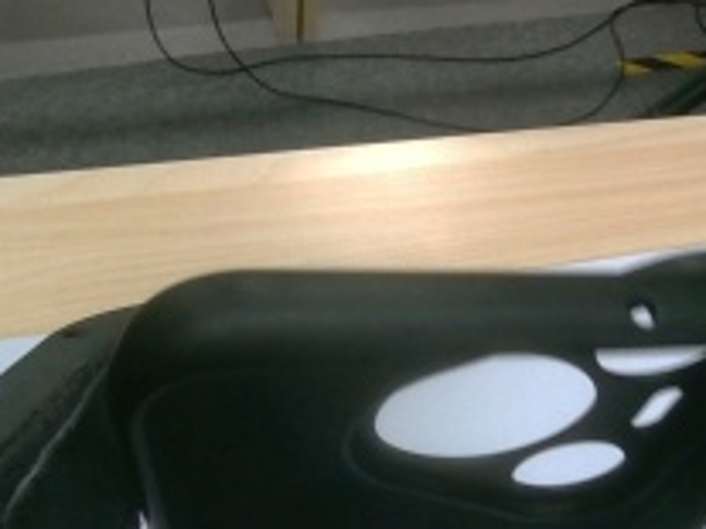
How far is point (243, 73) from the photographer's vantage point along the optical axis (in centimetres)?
147.8

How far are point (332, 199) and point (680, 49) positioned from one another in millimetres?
1645

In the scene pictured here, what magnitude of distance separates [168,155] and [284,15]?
15.45 inches

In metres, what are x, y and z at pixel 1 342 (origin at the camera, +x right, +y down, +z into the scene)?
(-0.116, 0.026, 0.252)

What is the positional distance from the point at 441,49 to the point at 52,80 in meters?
0.776

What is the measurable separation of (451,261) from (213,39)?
4.383 feet

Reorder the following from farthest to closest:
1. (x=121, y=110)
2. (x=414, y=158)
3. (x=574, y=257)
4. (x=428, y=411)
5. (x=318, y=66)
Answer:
(x=318, y=66) > (x=121, y=110) > (x=414, y=158) > (x=574, y=257) > (x=428, y=411)

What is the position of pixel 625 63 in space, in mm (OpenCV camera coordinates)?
(613, -452, 1637)

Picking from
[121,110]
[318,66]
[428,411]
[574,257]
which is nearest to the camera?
[428,411]

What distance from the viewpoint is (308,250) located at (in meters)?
0.318

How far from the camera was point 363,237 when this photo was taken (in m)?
0.325

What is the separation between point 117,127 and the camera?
1354 millimetres

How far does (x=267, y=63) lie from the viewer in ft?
4.936

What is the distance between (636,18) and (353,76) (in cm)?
75.7

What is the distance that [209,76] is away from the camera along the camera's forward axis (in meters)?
1.463

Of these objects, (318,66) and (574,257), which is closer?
(574,257)

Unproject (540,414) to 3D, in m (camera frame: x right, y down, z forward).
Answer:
(0.065, 0.052, 0.251)

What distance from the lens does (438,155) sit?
362 mm

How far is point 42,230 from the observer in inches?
12.33

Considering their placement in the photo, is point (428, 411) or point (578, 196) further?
point (578, 196)

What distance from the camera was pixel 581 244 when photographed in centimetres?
33.5
